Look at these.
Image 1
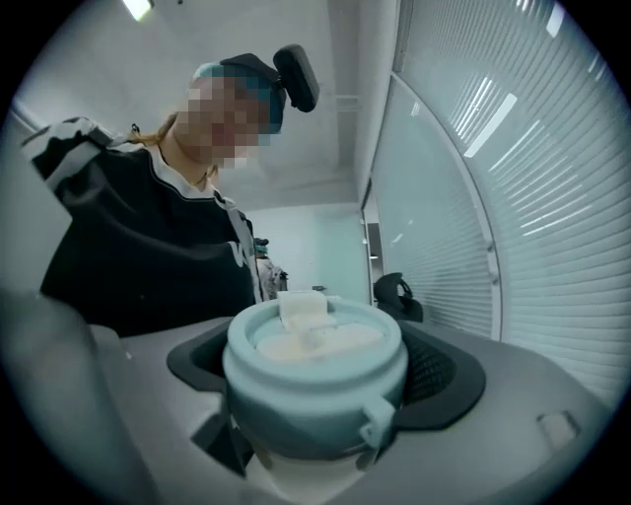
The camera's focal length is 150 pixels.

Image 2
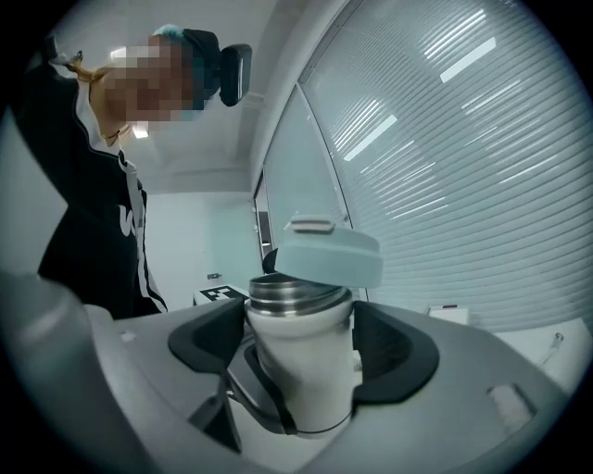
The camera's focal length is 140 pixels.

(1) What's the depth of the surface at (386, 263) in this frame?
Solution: About 0.43 m.
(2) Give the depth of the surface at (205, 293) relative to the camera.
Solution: About 0.17 m.
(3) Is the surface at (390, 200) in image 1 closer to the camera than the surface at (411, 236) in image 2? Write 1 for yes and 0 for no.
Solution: 0
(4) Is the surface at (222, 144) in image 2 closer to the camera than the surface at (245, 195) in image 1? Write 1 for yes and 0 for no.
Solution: 1
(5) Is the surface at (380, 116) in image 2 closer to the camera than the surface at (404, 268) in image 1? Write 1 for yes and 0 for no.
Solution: 1
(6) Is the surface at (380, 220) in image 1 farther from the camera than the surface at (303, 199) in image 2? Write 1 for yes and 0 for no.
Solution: 1
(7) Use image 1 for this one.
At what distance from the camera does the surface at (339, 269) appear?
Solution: About 2.30 m.
